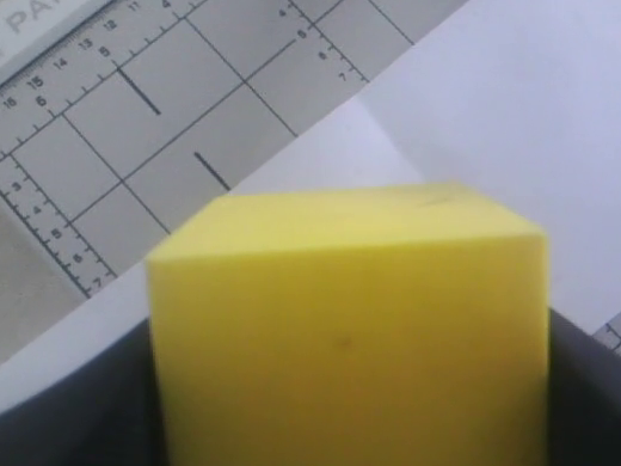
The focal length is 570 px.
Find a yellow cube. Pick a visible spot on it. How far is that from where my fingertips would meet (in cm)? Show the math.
Where the fingertips would meet: pixel (344, 362), depth ≈ 12.1 cm
Yellow cube: pixel (349, 337), depth ≈ 8.9 cm
Ahead = object depth − fingertip depth = 8.9 − 12.1 = -3.2 cm
Right of the fingertips ≈ 0.1 cm
Down from the fingertips ≈ -1.1 cm
Distance = √(ahead² + right² + down²) = √((-3.2)² + 0.1² + (-1.1)²) = 3.4 cm
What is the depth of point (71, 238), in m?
0.18
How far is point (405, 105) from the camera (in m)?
0.19
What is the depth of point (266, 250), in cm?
8.8
